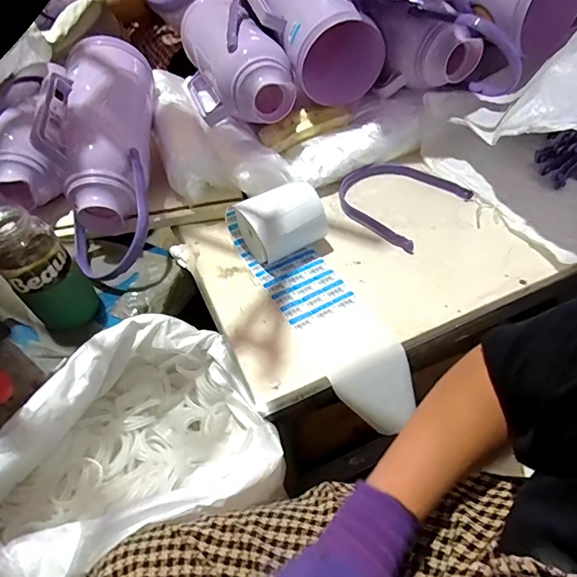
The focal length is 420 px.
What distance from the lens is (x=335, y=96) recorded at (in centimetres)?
88.2

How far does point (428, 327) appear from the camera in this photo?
57.6cm

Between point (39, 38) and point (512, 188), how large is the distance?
3.326 ft

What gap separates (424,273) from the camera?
0.65 m

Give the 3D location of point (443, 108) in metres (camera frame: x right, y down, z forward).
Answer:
(0.325, -0.378, 0.892)

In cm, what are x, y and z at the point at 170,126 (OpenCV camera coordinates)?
(-21.3, -29.3, 76.8)

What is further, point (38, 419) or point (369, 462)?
point (369, 462)

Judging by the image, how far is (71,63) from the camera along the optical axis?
0.75 metres

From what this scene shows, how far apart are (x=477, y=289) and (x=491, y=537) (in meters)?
0.35

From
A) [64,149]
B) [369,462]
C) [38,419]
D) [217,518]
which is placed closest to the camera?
[217,518]

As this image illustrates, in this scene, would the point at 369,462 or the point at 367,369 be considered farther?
the point at 369,462

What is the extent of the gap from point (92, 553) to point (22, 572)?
7.2cm

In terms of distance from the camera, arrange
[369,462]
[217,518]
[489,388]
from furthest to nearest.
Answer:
1. [369,462]
2. [217,518]
3. [489,388]

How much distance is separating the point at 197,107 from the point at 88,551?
2.466 ft

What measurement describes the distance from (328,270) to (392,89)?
17.26 inches

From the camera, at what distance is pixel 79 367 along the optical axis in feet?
1.80

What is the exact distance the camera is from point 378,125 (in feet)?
2.67

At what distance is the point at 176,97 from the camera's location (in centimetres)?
84.5

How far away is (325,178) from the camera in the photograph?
768mm

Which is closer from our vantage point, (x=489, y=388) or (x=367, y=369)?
(x=489, y=388)

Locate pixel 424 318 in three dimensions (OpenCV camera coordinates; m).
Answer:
(0.188, 0.041, 0.589)

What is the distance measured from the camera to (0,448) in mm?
487

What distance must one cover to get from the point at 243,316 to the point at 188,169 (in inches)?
11.32
